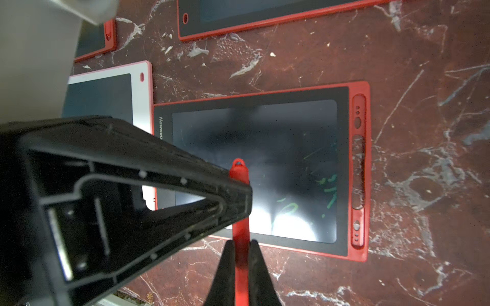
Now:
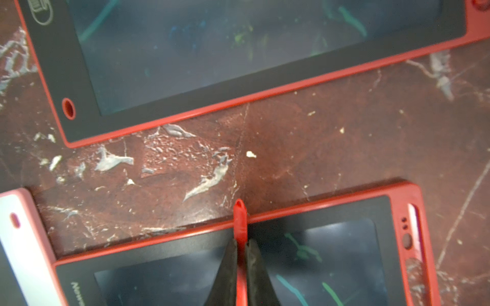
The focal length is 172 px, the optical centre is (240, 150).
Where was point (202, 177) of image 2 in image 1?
[242, 65]
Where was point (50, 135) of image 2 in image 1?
[170, 34]
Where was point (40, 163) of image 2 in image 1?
[161, 49]
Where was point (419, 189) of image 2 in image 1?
[369, 85]
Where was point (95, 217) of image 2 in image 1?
[180, 83]
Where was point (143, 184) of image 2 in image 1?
[210, 66]
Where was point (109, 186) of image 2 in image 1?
[192, 66]
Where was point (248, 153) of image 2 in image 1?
[271, 53]
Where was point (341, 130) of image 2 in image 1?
[328, 44]
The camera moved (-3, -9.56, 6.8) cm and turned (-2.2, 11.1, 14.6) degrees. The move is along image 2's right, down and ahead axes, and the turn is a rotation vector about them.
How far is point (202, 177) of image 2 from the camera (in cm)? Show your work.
In image 1: (242, 65)
Lens distortion: small, but non-square pixels can throw off triangulation
Depth by eye ≈ 10.0 cm
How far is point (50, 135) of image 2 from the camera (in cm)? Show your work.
In image 1: (170, 34)
Lens distortion: small, but non-square pixels can throw off triangulation
Depth by eye ≈ 10.6 cm
